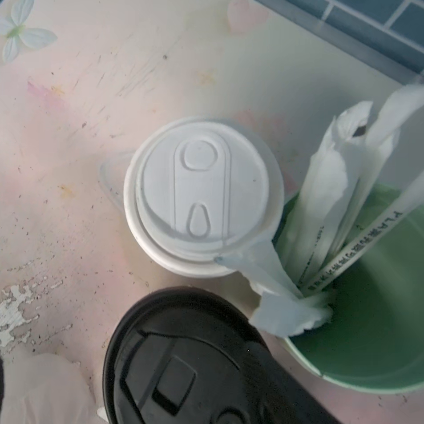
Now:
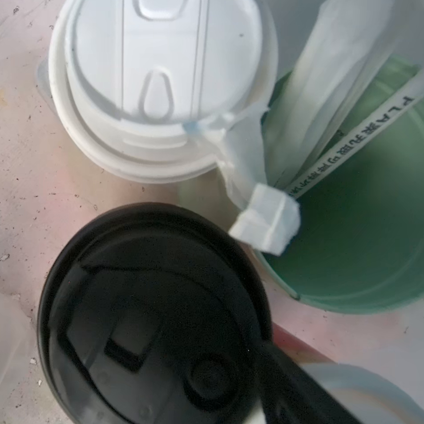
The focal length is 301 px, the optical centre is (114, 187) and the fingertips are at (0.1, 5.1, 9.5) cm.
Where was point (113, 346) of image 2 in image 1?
[158, 394]
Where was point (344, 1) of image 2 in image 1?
[321, 163]
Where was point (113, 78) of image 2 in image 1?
[168, 208]
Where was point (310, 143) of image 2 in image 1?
[324, 246]
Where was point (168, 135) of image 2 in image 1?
[207, 249]
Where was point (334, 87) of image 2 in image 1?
[325, 216]
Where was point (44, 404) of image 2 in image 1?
out of view
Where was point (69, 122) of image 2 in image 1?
[136, 233]
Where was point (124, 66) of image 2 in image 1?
[176, 200]
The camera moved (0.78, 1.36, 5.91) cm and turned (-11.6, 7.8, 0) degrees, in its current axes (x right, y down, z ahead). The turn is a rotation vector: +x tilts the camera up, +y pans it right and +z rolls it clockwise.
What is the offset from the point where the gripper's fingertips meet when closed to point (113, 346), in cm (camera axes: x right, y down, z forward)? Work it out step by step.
In image 1: (158, 394)
Lens distortion: small, but non-square pixels can throw off triangulation
Depth by eye ~ 10.0 cm
Right of the camera ~ 0.0 cm
Down from the camera ~ 4.9 cm
Offset = (right, down, depth) - fingertips = (0.0, 4.9, 10.0) - (0.1, 5.1, 9.5) = (-0.1, -0.2, 0.5) cm
Between the fingers? yes
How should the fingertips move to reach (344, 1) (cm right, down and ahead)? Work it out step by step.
In image 1: (321, 163)
Lens distortion: small, but non-square pixels can throw off triangulation
Depth by eye ~ 10.0 cm
Right of the camera ~ 7.7 cm
Down from the camera ~ -5.8 cm
Offset = (right, down, depth) - fingertips = (7.7, -5.8, 10.0) - (0.1, 5.1, 9.5) = (7.6, -10.9, 0.5) cm
Between the fingers? no
